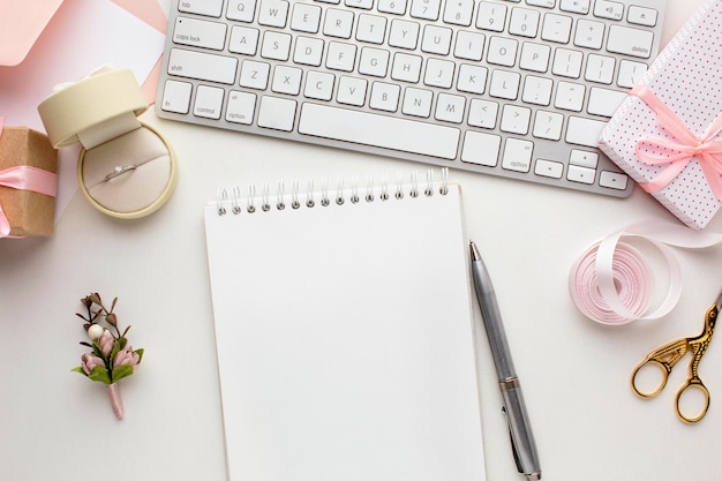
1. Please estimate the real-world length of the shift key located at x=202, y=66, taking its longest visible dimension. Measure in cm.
3.8 cm, roughly.
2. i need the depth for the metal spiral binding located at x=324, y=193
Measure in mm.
I'd estimate 631 mm.
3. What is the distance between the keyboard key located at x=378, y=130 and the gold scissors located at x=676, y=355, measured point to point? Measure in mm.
They're about 216 mm apart.
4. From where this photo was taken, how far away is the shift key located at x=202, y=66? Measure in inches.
24.8 in, roughly.
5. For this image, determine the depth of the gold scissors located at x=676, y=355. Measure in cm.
Close to 63.3 cm.
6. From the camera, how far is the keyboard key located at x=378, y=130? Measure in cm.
It's 63.0 cm away.
